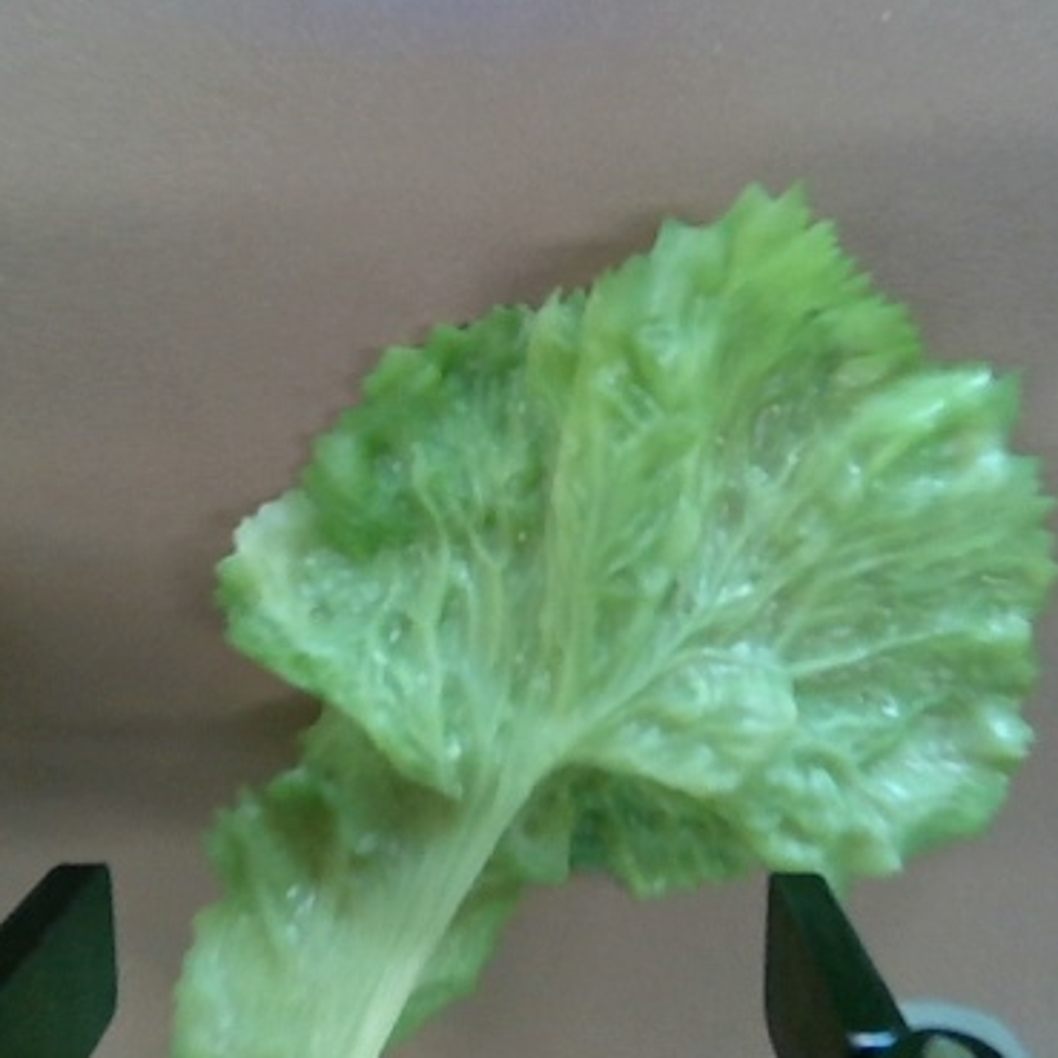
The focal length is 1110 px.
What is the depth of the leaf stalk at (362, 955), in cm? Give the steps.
Real span ≈ 2.2 cm
Edge pixels: (295, 924), (423, 984)
Apparent span = √((423 − 295)² + (984 − 924)²) = 141 px
Distance = focal length × real span ÷ apparent span = 1110 × 2.2 ÷ 141 = 17.3 cm
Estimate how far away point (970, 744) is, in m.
0.176
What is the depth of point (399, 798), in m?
0.165
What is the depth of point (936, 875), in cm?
19.8
